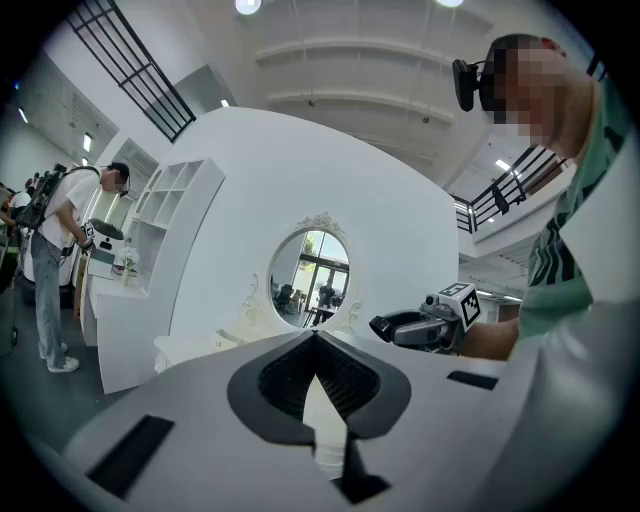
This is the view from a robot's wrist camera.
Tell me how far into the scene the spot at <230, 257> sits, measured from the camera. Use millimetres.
Approximately 899 millimetres
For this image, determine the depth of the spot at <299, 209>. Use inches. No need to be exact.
Approximately 35 inches
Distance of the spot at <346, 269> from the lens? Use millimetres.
Approximately 783 millimetres
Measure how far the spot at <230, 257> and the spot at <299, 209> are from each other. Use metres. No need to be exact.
Approximately 0.54 metres
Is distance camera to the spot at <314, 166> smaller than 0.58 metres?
Nope
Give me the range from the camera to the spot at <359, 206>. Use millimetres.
Approximately 845 millimetres
